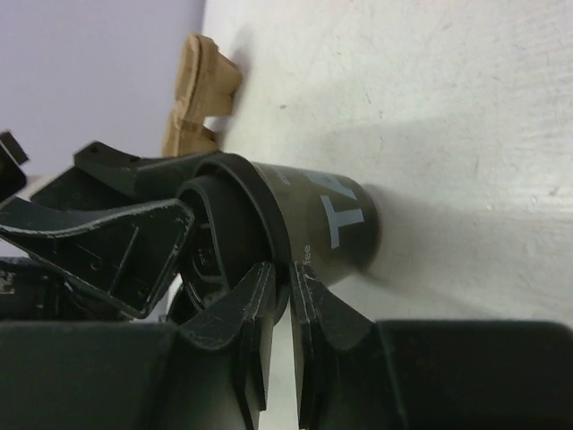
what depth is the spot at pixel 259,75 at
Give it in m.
0.414
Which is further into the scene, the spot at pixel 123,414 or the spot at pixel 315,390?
spot at pixel 315,390
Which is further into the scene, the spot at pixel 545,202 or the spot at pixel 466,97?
spot at pixel 466,97
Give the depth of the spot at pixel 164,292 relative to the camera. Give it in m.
0.196
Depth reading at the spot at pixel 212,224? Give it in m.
0.144
